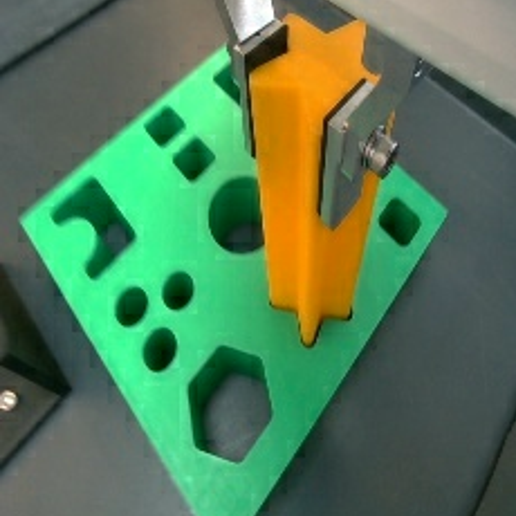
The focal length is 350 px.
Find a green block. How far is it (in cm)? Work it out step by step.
Location: (137, 241)
Endpoints: (60, 186), (344, 375)
Span in pixels = sqrt((344 - 60)^2 + (375 - 186)^2) = 341 px
Physical span ≈ 23.9 cm
Distance = focal length * physical span / span in pixels = 350 * 23.9 / 341 = 24.5 cm
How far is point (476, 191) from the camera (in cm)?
33.8
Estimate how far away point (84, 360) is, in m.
0.27
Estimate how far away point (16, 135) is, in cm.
36.0
